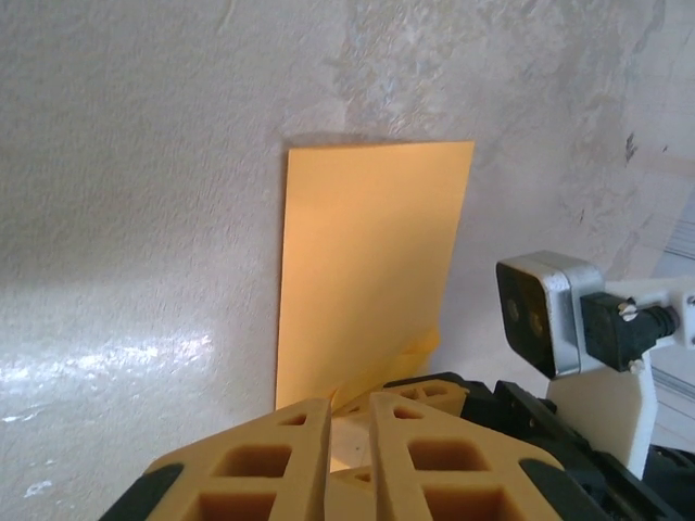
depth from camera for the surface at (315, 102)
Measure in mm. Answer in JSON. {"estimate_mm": 123}
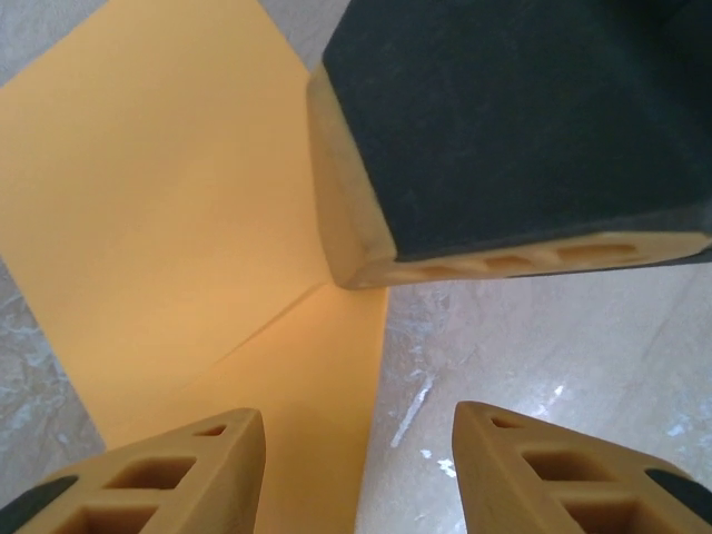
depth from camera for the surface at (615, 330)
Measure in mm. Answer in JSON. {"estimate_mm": 162}
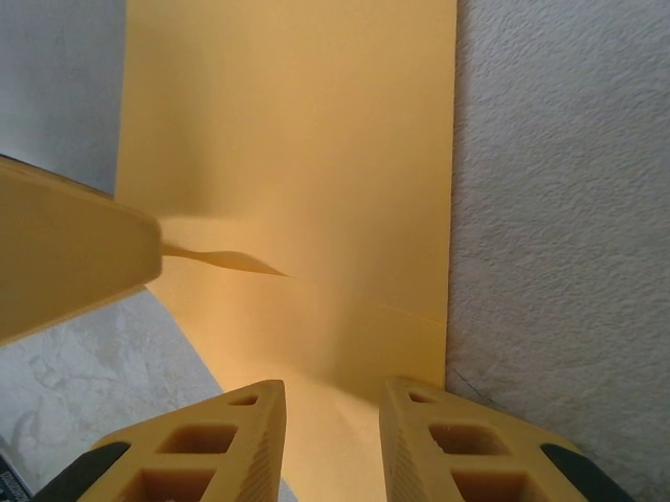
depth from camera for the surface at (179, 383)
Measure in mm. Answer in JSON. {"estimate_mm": 149}
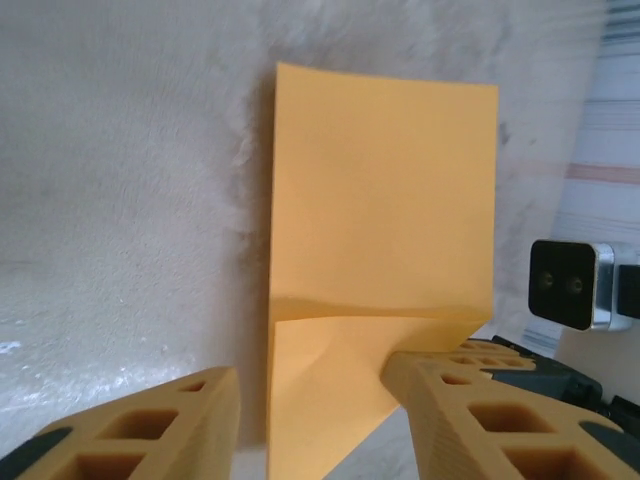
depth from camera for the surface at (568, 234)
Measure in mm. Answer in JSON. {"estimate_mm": 641}
